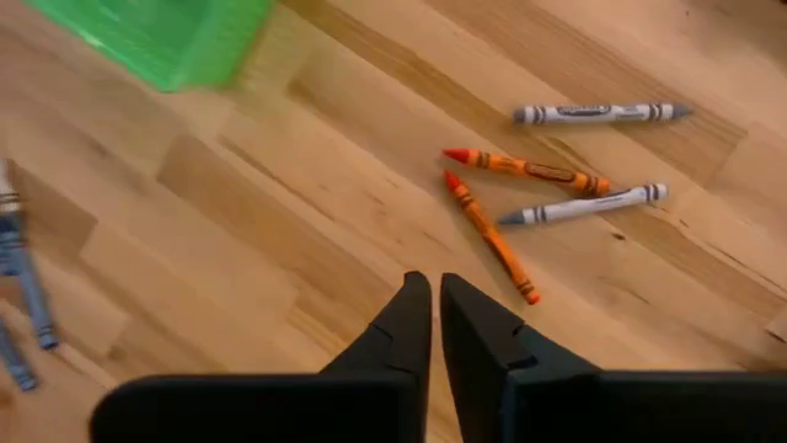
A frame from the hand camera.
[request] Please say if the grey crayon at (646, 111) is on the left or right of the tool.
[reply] right
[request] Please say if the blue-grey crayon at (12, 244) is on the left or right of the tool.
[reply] left
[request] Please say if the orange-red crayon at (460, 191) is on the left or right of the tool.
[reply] right
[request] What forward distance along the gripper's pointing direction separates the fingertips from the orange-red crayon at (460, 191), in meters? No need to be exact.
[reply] 0.12
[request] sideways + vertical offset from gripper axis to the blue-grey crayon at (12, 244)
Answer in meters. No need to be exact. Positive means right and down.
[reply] (-0.27, 0.05)
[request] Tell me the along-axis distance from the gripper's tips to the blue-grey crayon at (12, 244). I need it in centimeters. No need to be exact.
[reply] 14
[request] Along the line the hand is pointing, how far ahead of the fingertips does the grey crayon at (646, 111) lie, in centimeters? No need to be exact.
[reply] 13
